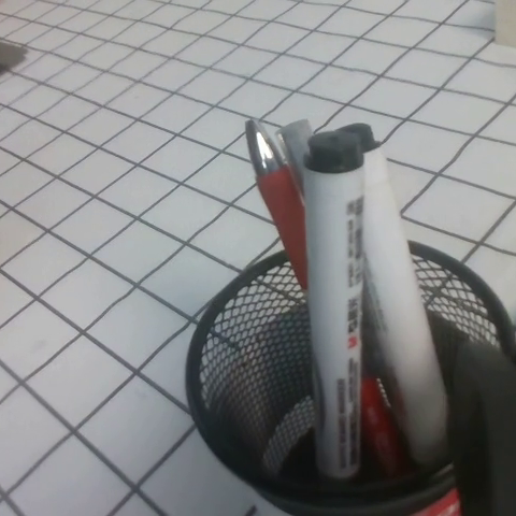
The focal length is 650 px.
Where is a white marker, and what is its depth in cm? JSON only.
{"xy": [333, 171], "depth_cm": 15.9}
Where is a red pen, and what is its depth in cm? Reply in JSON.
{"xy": [281, 196], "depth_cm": 19.5}
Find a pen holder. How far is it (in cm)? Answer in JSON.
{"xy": [249, 384], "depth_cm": 21.9}
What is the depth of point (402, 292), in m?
0.178
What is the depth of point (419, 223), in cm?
35.1
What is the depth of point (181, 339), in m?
0.331
